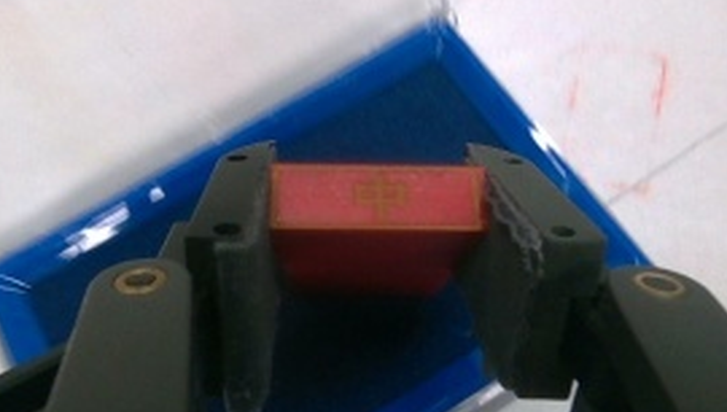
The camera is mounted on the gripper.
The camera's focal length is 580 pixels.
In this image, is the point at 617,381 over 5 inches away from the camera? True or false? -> False
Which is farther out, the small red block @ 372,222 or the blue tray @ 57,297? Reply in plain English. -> The blue tray is further.
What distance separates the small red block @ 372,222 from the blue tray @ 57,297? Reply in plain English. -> The distance is about 3.2 inches.
